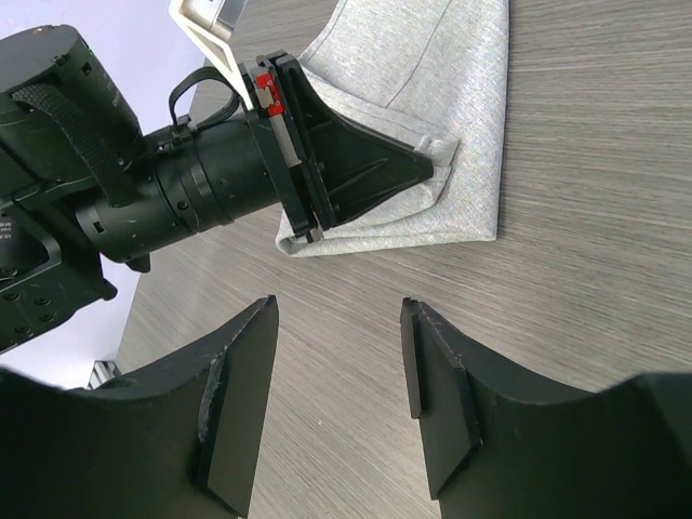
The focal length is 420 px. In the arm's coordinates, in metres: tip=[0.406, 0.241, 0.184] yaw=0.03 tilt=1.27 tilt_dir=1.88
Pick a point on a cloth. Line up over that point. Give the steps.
Cloth: pixel (414, 70)
Where the gripper would land: (518, 344)
Error right in the picture ≈ -0.057 m
Error up in the picture ≈ 0.231 m
Picture right, in the arm's axes = (cos(yaw), sin(yaw)) = (cos(0.03), sin(0.03)) = (1.000, 0.030)
Picture up, in the arm's axes = (-sin(yaw), cos(yaw)) = (-0.030, 1.000)
Move = error right × picture right + error up × picture up = -0.057 × (1.000, 0.030) + 0.231 × (-0.030, 1.000) = (-0.064, 0.229) m
New position = tip + move = (0.406, 0.241) + (-0.064, 0.229) = (0.342, 0.470) m
Distance to move = √((-0.064)² + 0.229²) = 0.238 m
Lined up before moving (within 0.02 m)? 0.238 ≥ 0.02, so no
